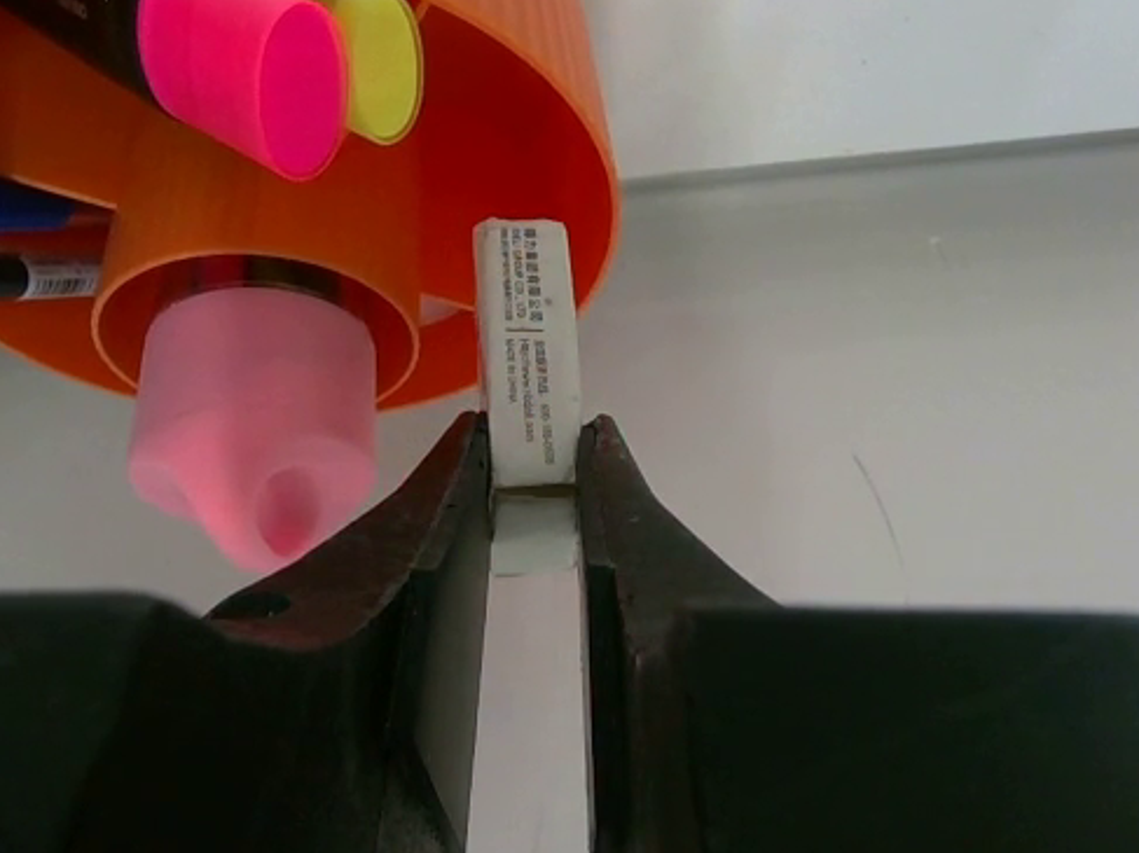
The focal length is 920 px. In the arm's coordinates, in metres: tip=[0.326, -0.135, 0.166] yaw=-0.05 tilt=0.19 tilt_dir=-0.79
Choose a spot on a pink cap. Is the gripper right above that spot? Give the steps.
Pink cap: pixel (253, 431)
Where the gripper would land: (536, 426)
Gap right in the image ≈ -0.046 m
Gap up in the image ≈ 0.001 m
Image right, in the arm's axes = (cos(yaw), sin(yaw)) = (cos(-0.05), sin(-0.05)) = (0.999, -0.050)
Image up, in the arm's axes = (-sin(yaw), cos(yaw)) = (0.050, 0.999)
Move = gap right * image right + gap up * image up = -0.046 * (0.999, -0.050) + 0.001 * (0.050, 0.999) = (-0.046, 0.003) m
Target = tip + move = (0.326, -0.135) + (-0.046, 0.003) = (0.280, -0.132) m
Length of the move = sqrt((-0.046)^2 + 0.003^2) = 0.046 m
Lined up (within 0.02 m)? 0.046 >= 0.02, so no
